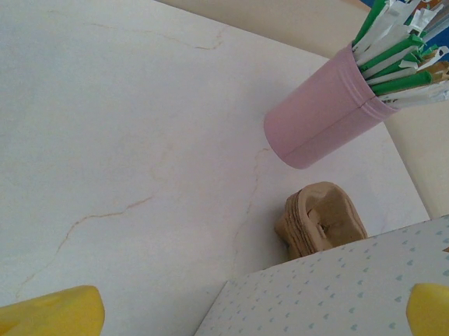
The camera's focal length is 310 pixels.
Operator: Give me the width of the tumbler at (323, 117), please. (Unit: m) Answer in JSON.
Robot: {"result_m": 0.097}
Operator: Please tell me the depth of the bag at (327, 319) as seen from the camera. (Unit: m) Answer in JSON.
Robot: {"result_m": 0.159}
